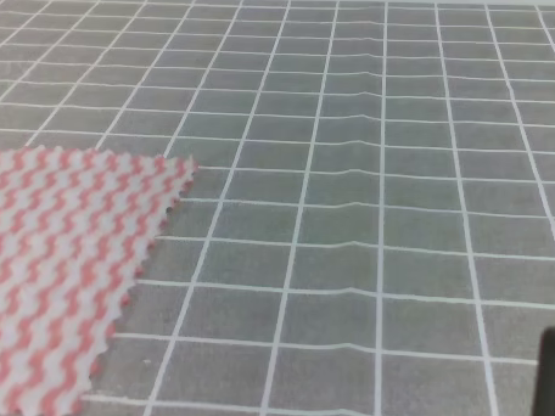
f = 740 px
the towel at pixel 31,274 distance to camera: 39 centimeters
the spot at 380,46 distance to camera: 65 centimeters
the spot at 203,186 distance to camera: 46 centimeters
